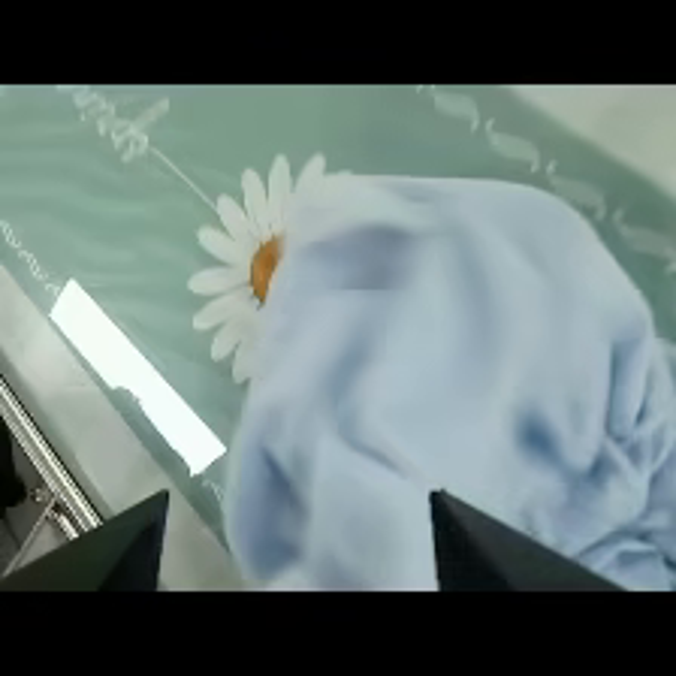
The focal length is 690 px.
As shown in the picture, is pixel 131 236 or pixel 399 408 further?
pixel 131 236

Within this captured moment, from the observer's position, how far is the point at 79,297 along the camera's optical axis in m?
0.45

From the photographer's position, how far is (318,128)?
0.36 meters

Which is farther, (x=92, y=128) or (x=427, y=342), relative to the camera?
(x=92, y=128)

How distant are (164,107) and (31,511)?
267 millimetres

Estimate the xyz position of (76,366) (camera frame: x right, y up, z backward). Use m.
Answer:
(-0.141, 0.006, -0.451)

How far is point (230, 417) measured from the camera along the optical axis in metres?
0.39

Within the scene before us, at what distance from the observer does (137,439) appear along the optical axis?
16.78 inches

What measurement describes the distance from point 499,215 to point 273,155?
0.13m

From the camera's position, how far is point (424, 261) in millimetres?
312

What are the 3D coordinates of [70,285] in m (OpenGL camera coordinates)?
(-0.146, 0.060, -0.455)

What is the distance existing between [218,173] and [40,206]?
5.81 inches

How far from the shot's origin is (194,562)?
15.75 inches

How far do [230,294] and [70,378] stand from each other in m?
0.14

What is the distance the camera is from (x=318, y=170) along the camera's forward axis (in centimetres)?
36.2

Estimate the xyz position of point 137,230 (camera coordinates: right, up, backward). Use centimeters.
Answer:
(-9.7, 9.0, -42.8)

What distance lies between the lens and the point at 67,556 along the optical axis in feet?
0.48

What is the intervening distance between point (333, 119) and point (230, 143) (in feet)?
0.21

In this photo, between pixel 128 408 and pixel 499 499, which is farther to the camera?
pixel 128 408

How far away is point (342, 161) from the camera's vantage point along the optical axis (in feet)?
1.16

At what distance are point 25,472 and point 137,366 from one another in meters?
0.10
